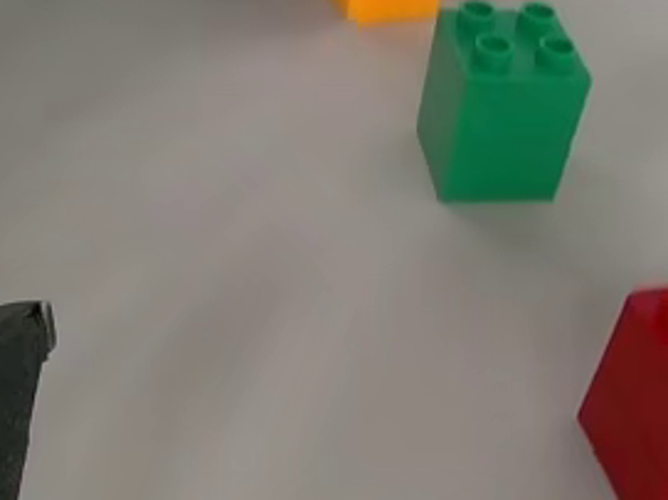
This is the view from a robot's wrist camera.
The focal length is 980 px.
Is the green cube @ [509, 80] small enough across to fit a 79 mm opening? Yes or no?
Yes
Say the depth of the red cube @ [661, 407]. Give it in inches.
6.7 in
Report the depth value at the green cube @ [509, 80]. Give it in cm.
22.6 cm
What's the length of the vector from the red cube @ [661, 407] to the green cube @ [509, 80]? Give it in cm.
8.9 cm
